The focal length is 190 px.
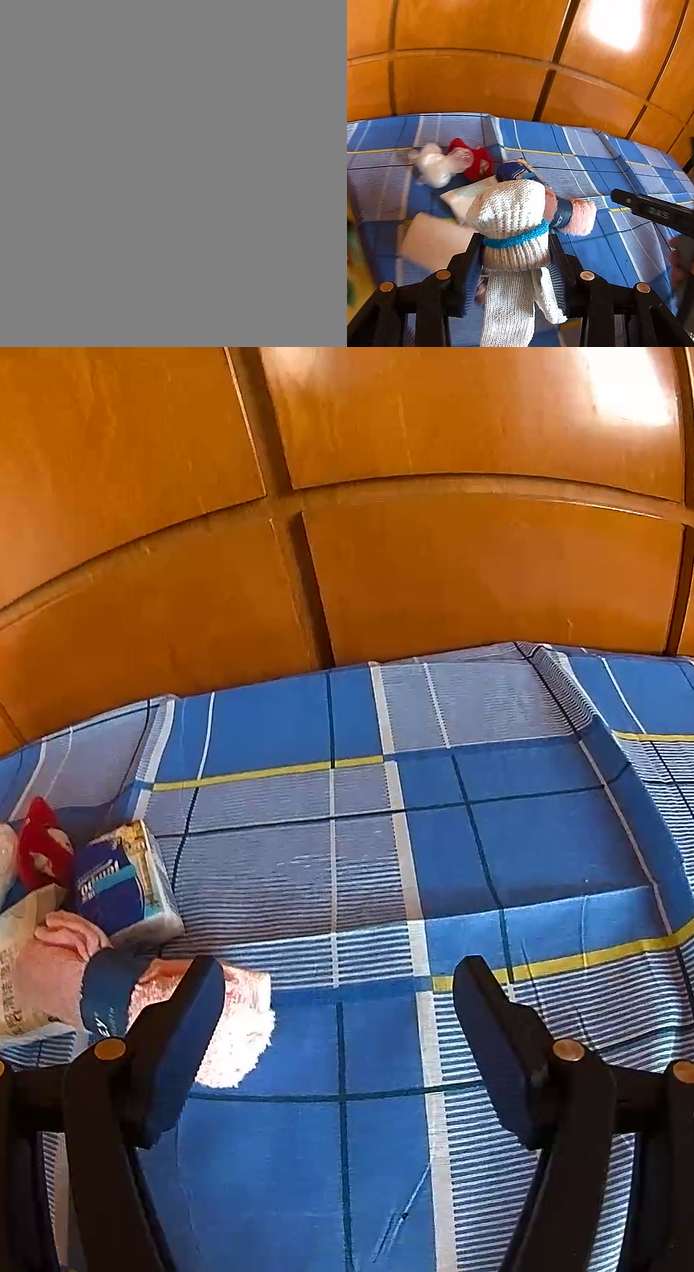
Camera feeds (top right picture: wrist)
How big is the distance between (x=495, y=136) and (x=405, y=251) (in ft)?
0.869

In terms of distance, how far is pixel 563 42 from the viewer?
0.368 m

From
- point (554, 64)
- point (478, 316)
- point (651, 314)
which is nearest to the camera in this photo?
point (651, 314)

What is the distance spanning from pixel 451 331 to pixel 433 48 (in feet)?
1.556

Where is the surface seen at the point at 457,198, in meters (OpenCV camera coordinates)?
(-0.079, 0.030, 0.230)

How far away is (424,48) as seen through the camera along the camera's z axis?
0.306 meters

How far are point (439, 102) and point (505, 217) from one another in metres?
0.407

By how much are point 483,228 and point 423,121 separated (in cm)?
35.5

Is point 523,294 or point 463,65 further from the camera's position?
point 463,65

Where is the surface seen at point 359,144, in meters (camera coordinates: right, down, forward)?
(-0.317, -0.065, 0.282)

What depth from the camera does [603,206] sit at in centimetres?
32.2

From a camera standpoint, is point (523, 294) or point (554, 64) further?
point (554, 64)

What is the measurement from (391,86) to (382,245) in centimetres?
35.6

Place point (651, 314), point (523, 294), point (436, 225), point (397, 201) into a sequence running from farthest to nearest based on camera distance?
point (397, 201) > point (436, 225) > point (523, 294) > point (651, 314)

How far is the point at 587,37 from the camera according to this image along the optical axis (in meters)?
0.362

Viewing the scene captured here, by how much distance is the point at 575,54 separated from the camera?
393 mm

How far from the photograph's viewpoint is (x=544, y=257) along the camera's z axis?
0.314 feet

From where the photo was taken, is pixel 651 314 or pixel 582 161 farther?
pixel 582 161

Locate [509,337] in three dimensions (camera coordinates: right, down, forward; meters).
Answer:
(-0.005, 0.088, 0.076)

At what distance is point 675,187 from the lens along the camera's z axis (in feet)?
1.607

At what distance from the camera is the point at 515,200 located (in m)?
0.106

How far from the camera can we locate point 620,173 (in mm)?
428

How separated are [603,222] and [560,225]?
4.04 inches
